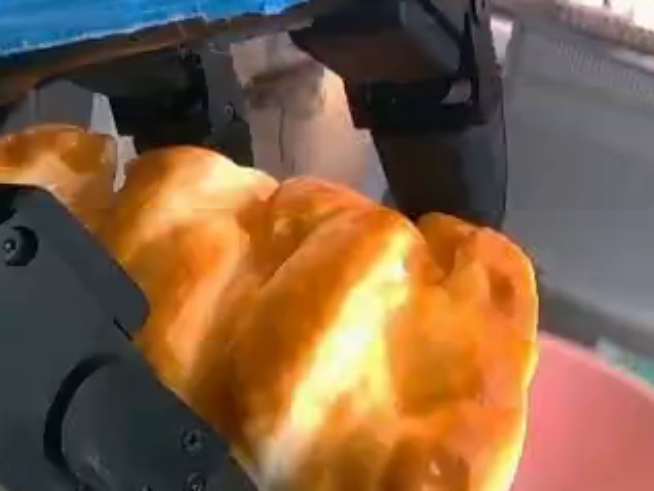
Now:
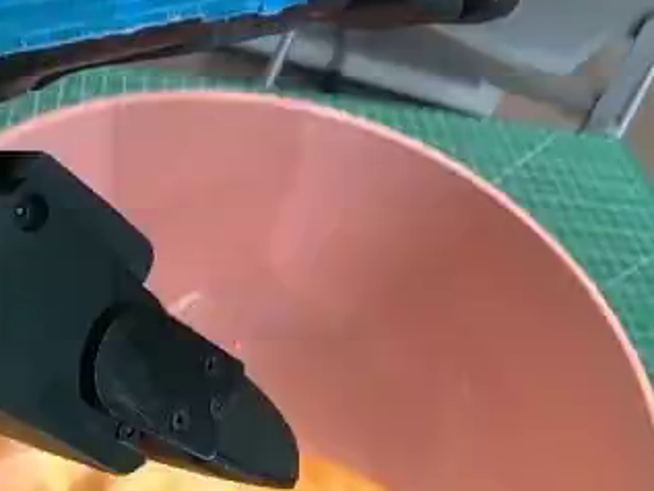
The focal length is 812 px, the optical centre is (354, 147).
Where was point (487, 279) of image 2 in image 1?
out of view
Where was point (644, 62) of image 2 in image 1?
out of view
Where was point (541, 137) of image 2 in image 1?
out of view
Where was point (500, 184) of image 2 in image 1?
hidden
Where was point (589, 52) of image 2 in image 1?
out of view
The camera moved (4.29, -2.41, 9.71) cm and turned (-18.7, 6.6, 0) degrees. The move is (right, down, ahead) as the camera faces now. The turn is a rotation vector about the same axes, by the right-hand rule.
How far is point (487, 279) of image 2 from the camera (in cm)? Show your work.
In image 1: out of view, so can't triangulate
Depth by eye ~ 26.5 cm
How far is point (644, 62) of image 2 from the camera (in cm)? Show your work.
In image 1: out of view, so can't triangulate
Depth by eye ~ 99.2 cm
